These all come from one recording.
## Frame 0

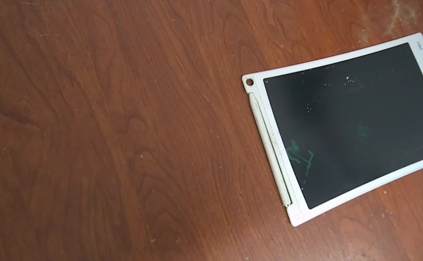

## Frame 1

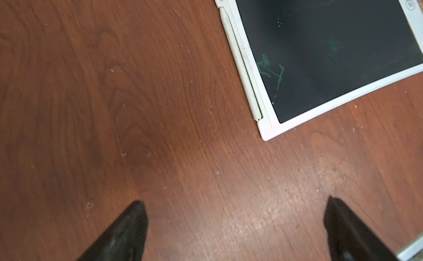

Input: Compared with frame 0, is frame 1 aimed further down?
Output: yes
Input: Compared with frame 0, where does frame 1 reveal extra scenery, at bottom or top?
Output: bottom
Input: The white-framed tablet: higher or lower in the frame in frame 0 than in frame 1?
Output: lower
